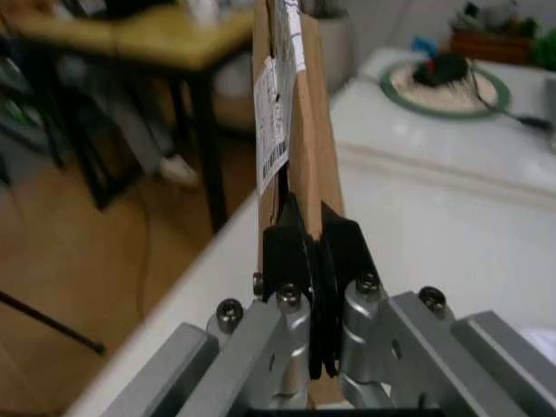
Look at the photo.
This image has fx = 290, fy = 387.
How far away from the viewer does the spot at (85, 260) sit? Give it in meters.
Around 1.446 m.
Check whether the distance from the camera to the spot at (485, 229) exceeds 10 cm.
Yes.
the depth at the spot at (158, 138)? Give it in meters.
1.604 m.
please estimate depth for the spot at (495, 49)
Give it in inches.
Around 63.4 in.
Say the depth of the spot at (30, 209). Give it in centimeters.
Close to 175.1 cm.
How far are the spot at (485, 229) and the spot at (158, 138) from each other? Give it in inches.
About 62.7 in.
